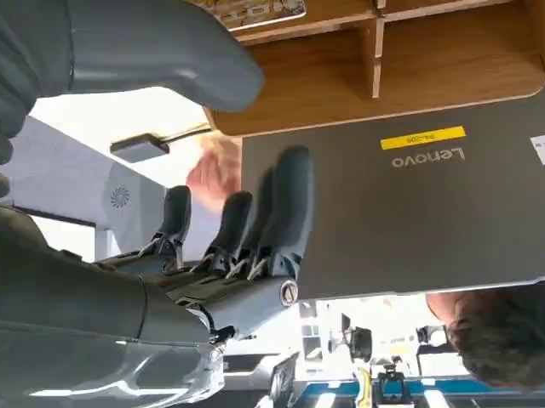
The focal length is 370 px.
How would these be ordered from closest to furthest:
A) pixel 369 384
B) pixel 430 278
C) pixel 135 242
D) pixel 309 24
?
pixel 309 24, pixel 430 278, pixel 135 242, pixel 369 384

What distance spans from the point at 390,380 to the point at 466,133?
6.506 ft

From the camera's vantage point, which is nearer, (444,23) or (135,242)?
(444,23)

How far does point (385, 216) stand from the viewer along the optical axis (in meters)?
0.323

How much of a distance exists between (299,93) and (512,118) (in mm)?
227

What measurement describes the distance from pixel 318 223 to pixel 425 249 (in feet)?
0.301

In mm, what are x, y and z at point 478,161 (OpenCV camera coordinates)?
(180, -38, 326)

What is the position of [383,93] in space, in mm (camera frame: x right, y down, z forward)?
(68, -68, 228)

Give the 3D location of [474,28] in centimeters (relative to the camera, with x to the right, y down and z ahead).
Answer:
(12.7, -11.0, 23.4)

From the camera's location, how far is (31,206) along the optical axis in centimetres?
300.1

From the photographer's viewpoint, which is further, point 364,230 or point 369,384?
point 369,384

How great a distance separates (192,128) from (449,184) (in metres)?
0.344

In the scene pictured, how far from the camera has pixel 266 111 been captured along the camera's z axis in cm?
23.0

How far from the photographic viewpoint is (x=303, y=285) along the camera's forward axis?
0.312 m

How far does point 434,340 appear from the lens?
2.133m

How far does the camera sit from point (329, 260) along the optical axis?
317 mm

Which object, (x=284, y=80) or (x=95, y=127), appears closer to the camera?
(x=284, y=80)

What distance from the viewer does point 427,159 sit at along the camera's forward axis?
341 millimetres

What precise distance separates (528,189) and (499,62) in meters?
0.128

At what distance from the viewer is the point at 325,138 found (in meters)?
0.387

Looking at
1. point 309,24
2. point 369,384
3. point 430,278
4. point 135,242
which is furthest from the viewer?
point 369,384

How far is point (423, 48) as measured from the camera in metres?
0.235

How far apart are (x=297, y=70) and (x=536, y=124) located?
0.773ft
